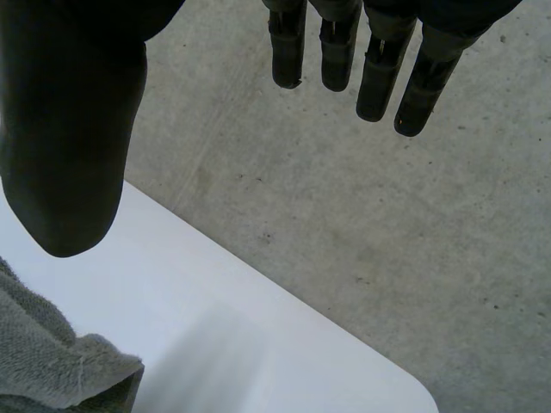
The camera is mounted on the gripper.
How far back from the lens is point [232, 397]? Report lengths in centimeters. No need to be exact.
39 cm
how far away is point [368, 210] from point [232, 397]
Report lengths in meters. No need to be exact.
0.41 m
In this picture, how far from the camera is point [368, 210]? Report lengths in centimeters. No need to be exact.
66 cm
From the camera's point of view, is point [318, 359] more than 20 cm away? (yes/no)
yes
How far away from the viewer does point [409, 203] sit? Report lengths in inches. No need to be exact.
25 in
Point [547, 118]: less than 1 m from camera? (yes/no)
yes
